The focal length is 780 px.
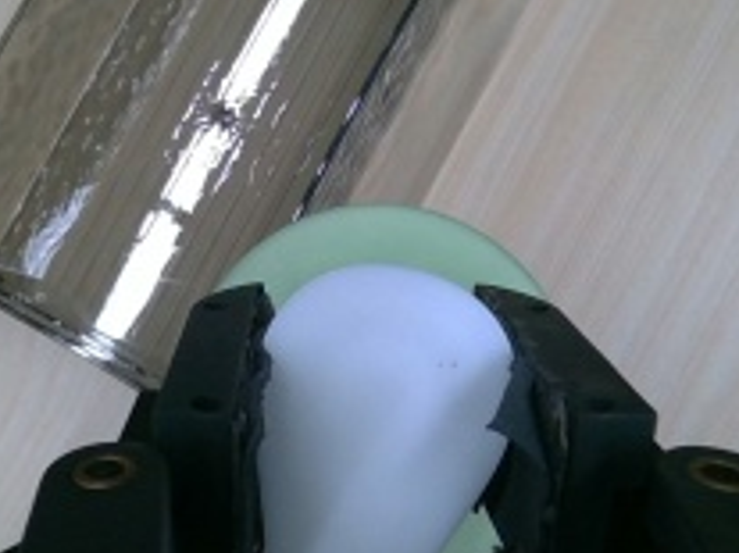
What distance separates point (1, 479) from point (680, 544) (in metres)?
0.375

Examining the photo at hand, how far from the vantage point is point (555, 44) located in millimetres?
392

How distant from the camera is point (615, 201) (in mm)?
379

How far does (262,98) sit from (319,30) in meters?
0.045

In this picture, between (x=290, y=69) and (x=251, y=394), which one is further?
(x=290, y=69)

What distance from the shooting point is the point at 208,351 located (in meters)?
0.089

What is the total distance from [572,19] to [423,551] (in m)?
0.354

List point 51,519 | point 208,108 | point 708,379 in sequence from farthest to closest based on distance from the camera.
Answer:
point 208,108
point 708,379
point 51,519

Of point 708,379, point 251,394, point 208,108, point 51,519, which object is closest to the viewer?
point 51,519

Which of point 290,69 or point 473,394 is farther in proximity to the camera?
point 290,69

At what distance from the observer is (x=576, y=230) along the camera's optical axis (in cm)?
37.7

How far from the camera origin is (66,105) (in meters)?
0.388

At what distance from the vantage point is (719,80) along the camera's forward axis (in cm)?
38.7

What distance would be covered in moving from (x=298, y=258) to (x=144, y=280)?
255 millimetres

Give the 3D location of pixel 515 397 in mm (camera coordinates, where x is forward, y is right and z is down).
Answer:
(94, 17, 15)

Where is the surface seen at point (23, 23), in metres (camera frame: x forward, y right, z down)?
(0.328, -0.150, -0.110)

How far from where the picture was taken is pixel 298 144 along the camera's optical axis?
0.388 m

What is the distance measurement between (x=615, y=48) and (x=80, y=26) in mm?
260

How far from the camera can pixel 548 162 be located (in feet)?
1.256

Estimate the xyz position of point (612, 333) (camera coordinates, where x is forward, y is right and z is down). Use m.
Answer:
(0.369, 0.112, 0.027)

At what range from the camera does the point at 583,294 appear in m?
0.372

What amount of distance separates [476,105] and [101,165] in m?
0.191
